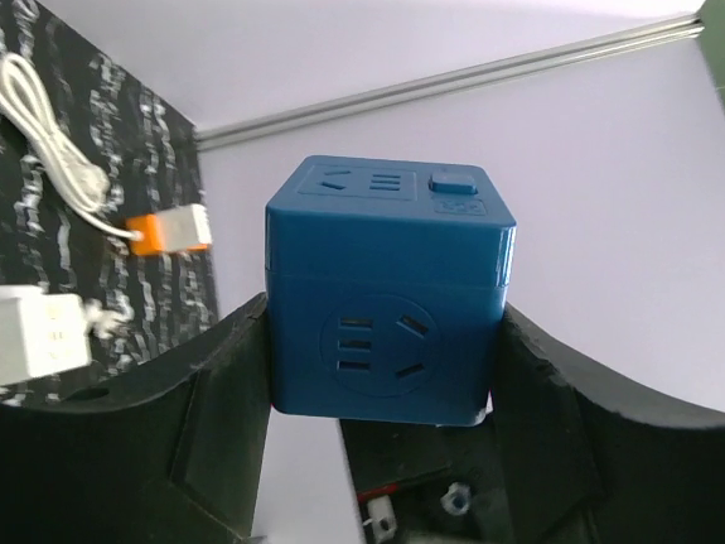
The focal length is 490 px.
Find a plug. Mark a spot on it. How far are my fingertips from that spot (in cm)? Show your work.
Where the fingertips would meet: at (383, 309), depth ~ 14.9 cm
Plug: at (179, 229), depth ~ 65.1 cm
Ahead = object depth - fingertip depth = 65.1 - 14.9 = 50.2 cm
Right of the fingertips ~ -27.8 cm
Down from the fingertips ~ -4.1 cm
Straight-line distance = sqrt(ahead**2 + right**2 + down**2) = sqrt(50.2**2 + (-27.8)**2 + (-4.1)**2) = 57.5 cm
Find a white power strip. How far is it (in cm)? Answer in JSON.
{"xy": [37, 338], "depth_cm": 35.2}
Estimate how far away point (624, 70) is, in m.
0.91
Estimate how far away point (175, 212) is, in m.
0.65
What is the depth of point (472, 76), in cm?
91.3
